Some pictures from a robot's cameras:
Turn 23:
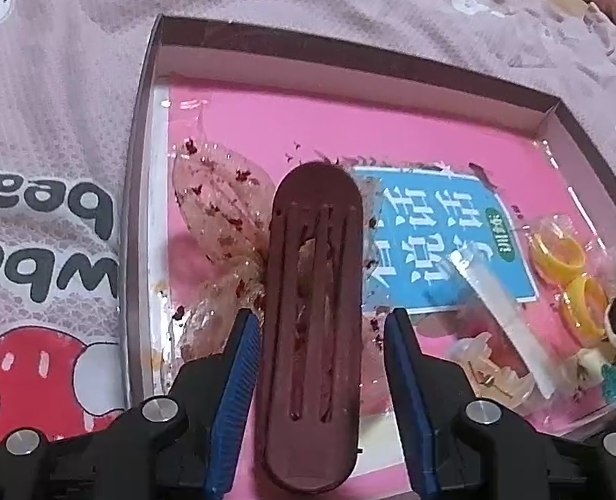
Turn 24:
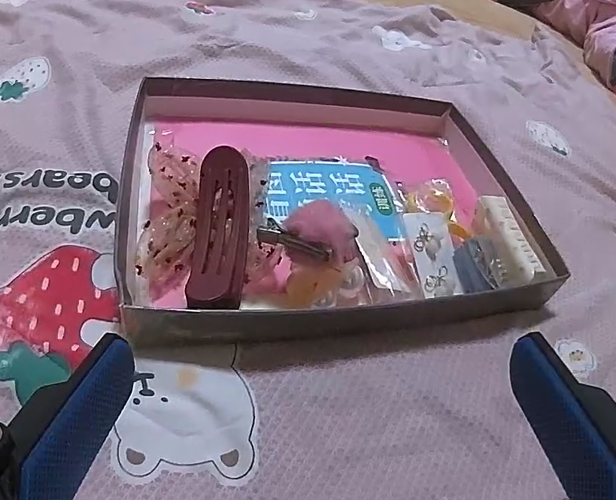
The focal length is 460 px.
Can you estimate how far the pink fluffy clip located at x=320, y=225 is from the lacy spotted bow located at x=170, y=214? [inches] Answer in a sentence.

Measured point to point, the lacy spotted bow located at x=170, y=214 and the pink fluffy clip located at x=320, y=225 are 3.7 in apart.

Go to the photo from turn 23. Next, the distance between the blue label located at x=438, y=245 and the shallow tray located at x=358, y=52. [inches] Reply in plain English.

Straight-line distance, the blue label located at x=438, y=245 to the shallow tray located at x=358, y=52: 4.8 in.

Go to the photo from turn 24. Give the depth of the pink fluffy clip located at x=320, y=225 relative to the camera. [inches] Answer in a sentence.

The camera sees the pink fluffy clip located at x=320, y=225 at a depth of 9.9 in.

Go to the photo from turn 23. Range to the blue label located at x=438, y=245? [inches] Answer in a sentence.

The image puts the blue label located at x=438, y=245 at a depth of 8.9 in.

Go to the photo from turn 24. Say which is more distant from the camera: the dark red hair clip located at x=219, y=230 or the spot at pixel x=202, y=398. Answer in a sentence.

Of the dark red hair clip located at x=219, y=230 and the spot at pixel x=202, y=398, the one farther from the camera is the dark red hair clip located at x=219, y=230.

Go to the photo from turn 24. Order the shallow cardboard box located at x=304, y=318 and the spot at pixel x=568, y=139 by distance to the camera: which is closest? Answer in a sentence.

Out of the shallow cardboard box located at x=304, y=318 and the spot at pixel x=568, y=139, closest to the camera is the shallow cardboard box located at x=304, y=318.

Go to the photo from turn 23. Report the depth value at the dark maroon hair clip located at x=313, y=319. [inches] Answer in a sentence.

The dark maroon hair clip located at x=313, y=319 has a depth from the camera of 5.7 in.

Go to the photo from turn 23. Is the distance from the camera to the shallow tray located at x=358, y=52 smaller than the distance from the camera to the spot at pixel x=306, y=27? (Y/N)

Y

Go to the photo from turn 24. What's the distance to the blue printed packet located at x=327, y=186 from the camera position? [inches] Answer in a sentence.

Relative to the camera, the blue printed packet located at x=327, y=186 sits at a depth of 14.1 in.

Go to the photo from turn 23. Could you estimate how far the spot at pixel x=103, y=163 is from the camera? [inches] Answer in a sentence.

The distance from the camera to the spot at pixel x=103, y=163 is 7.2 in.

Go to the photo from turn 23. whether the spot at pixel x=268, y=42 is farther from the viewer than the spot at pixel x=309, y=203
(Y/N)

Y

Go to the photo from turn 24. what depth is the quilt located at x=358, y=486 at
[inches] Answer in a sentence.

Seen from the camera, the quilt located at x=358, y=486 lies at a depth of 8.3 in.

